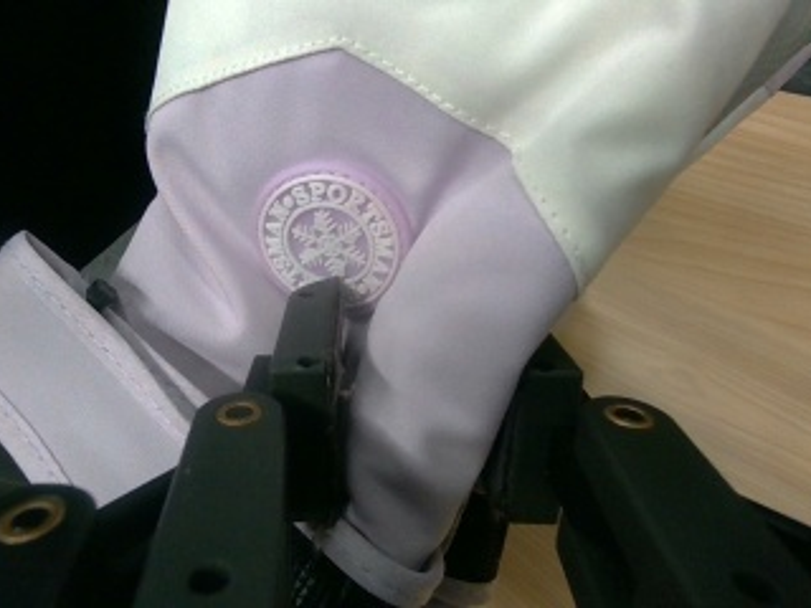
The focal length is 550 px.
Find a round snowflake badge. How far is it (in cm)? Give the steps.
Pixel: (325, 224)
Edge pixels: (259, 221), (400, 250)
Span in pixels = sqrt((400 - 259)**2 + (250 - 221)**2) = 144 px
Real span ~ 2.4 cm
Distance = focal length * real span / span in pixels = 550 * 2.4 / 144 = 9.2 cm
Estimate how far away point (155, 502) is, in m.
0.064
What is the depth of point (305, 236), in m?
0.089
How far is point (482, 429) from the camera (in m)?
0.079
